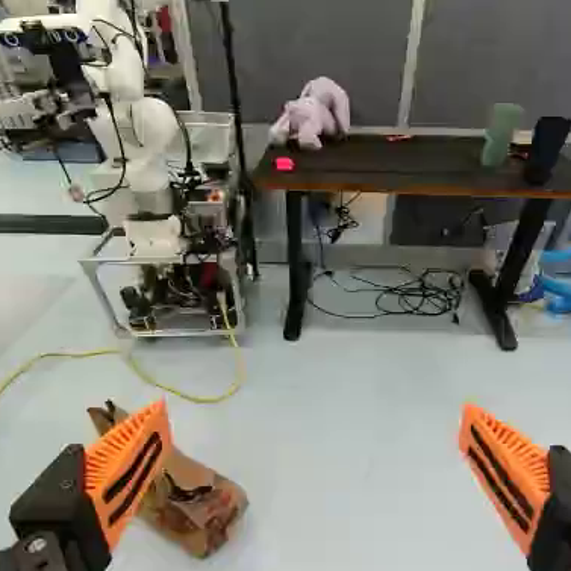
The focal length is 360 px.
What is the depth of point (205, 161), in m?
1.324
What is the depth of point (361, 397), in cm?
127.9
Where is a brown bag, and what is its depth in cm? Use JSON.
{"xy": [191, 505], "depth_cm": 72.6}
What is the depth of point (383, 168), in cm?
117.4
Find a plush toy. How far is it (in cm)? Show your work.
Pixel: (320, 111)
Opposite edges: (292, 100), (327, 135)
Size in pixels = √((327 − 292)² + (135 − 100)²) = 49 px
Real size ≈ 17.1 cm
Depth = focal length × real size / size in pixels = 360 × 17.1 / 49 = 125.6 cm
